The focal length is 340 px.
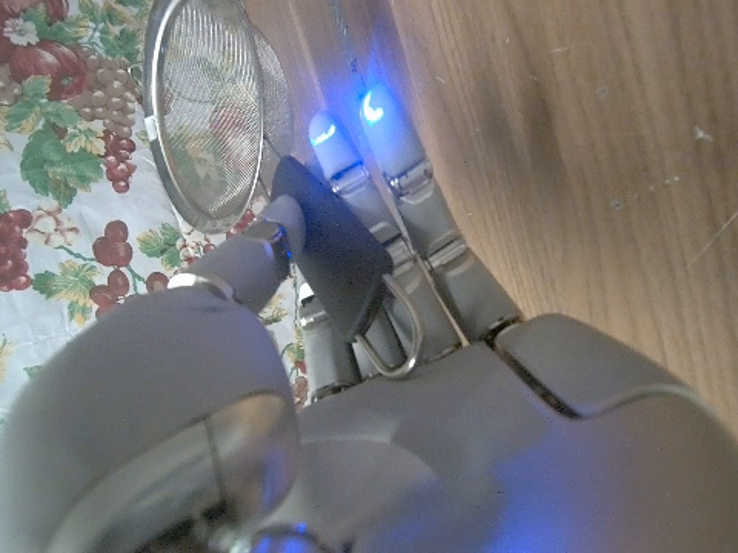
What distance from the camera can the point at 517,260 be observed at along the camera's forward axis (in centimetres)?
21.4

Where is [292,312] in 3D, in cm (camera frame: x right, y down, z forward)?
(-11.6, 5.2, 53.5)

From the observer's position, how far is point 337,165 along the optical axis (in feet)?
0.425

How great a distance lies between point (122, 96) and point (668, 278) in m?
0.592

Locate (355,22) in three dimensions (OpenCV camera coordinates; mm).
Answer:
(-10, -188, 282)

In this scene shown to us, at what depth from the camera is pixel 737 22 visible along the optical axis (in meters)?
0.104

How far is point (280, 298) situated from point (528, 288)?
1.295 feet

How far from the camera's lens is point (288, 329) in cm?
53.2

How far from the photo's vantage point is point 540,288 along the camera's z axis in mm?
204

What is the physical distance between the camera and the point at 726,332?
0.131 metres

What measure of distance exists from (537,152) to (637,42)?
5.6cm

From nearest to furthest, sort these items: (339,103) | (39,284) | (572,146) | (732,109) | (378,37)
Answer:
(732,109)
(572,146)
(378,37)
(339,103)
(39,284)

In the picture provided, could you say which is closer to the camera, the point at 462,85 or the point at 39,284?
the point at 462,85

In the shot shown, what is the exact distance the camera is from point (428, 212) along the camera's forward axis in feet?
0.398

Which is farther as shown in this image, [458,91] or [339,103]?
[339,103]

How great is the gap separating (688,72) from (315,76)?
34.1cm

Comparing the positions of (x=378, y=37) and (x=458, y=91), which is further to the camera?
(x=378, y=37)

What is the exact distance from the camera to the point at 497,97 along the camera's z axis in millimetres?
187

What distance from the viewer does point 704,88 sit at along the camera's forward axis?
11.5 centimetres

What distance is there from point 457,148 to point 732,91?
13.4 centimetres

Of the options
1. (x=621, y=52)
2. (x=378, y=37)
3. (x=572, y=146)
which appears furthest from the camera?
(x=378, y=37)

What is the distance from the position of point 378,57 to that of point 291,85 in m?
0.231

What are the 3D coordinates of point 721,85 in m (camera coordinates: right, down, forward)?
(0.116, -0.058, 0.111)
